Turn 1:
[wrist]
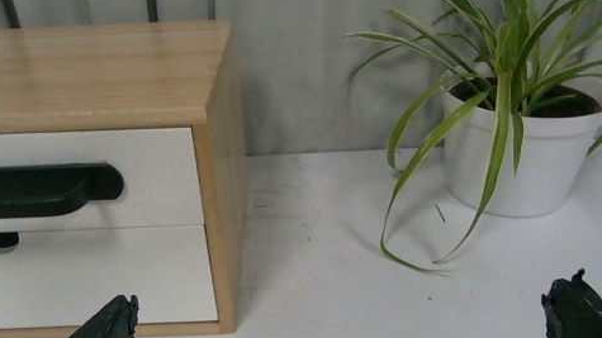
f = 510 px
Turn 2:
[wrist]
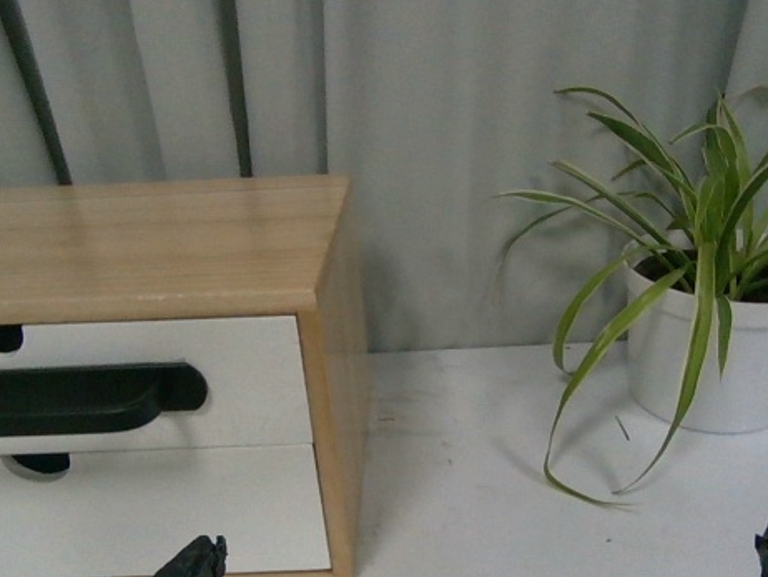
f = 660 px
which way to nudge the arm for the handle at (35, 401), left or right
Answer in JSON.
{"value": "left"}

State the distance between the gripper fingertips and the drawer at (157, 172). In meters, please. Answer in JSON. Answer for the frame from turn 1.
{"value_m": 0.267}

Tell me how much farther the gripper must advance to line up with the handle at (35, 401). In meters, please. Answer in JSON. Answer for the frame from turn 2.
{"value_m": 0.208}

